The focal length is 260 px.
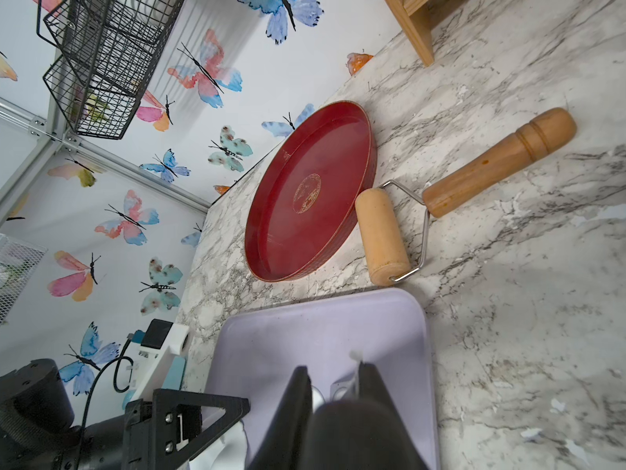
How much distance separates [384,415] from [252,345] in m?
0.365

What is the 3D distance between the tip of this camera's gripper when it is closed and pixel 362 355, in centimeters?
17.4

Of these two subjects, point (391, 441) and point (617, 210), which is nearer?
point (391, 441)

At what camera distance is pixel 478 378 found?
181 mm

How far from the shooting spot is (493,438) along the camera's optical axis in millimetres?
163

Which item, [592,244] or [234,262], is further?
[234,262]

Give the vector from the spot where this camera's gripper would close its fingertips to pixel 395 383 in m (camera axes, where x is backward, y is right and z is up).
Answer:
(-0.124, 0.064, -0.067)

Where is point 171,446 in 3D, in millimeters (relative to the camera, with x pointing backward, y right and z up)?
(-227, -116, -164)

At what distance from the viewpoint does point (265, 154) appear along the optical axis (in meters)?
0.721

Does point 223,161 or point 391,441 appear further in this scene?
point 223,161

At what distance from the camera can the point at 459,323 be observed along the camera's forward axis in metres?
0.203

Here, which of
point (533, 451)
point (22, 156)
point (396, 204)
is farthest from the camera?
point (22, 156)

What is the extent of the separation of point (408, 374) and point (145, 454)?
222 millimetres

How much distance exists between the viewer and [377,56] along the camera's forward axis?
0.451 m

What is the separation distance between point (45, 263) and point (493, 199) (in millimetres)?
880

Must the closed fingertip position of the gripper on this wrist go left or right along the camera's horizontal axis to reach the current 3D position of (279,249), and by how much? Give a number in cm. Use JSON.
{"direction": "left", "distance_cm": 6.2}

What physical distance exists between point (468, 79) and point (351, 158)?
168 mm

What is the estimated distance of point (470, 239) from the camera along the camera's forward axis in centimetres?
22.1

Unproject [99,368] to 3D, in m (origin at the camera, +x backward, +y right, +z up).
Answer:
(-0.645, -0.494, -0.290)

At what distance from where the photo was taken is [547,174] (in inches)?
7.65

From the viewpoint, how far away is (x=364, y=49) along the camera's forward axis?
47.6cm

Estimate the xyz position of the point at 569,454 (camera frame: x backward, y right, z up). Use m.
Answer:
(-0.138, 0.143, -0.114)

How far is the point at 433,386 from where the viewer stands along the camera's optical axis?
0.197 m

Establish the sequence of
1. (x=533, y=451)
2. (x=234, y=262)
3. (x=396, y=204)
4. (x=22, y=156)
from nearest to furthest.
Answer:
(x=533, y=451) → (x=396, y=204) → (x=234, y=262) → (x=22, y=156)

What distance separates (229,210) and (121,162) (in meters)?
0.357

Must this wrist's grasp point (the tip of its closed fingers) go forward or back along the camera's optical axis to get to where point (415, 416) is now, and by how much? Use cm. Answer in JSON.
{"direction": "forward", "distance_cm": 10.3}

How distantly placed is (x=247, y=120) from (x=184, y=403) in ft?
1.844
